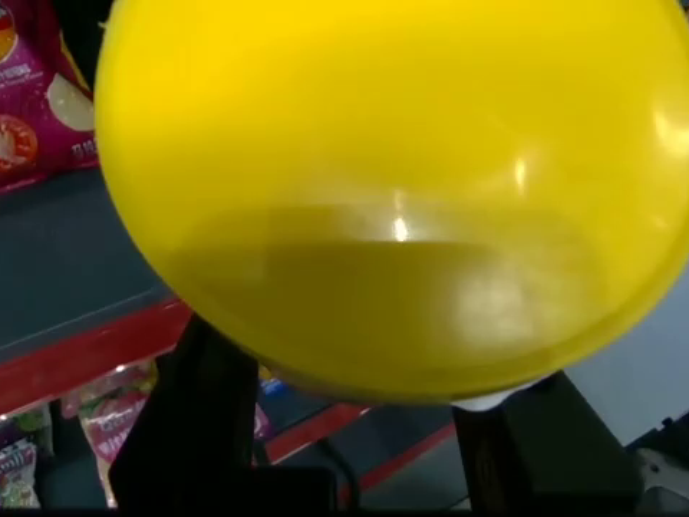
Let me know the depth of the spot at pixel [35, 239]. About 35.1 centimetres.
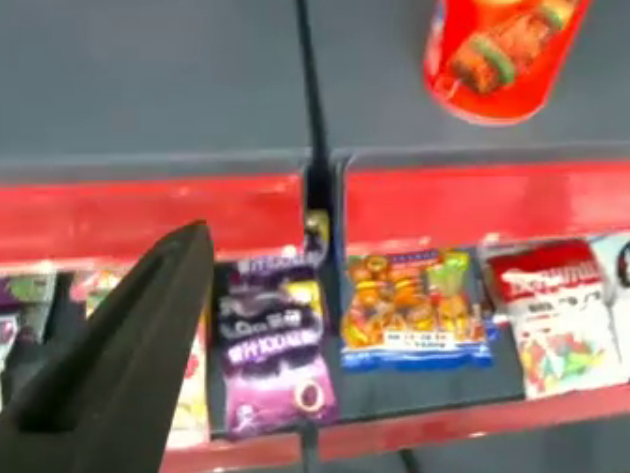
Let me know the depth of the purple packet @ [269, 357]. About 64.3 centimetres.
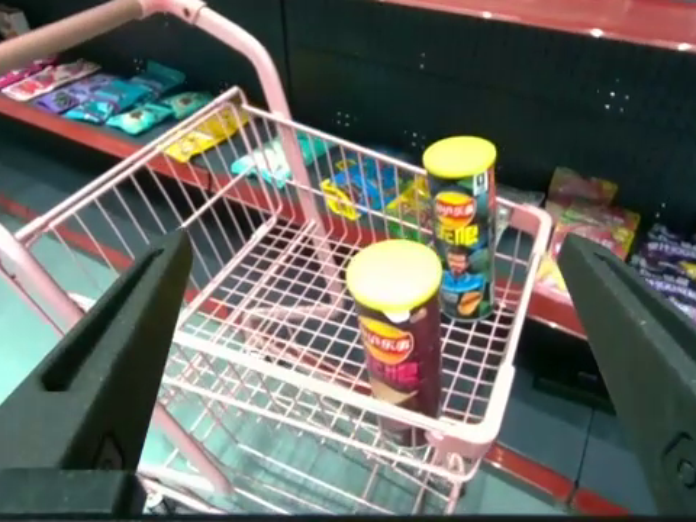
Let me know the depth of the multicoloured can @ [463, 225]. About 47.5 centimetres.
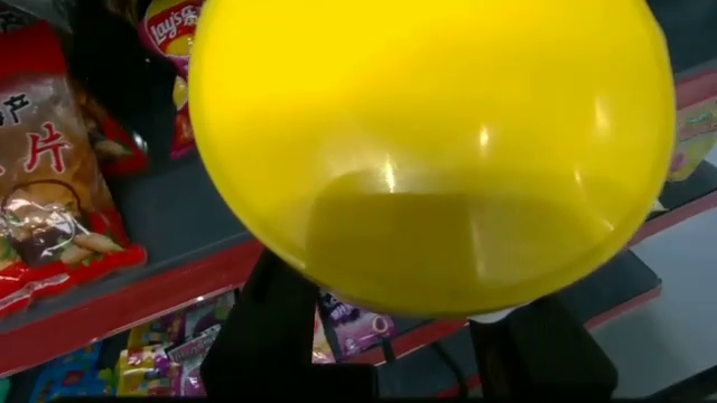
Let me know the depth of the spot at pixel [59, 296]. About 32.0 centimetres.
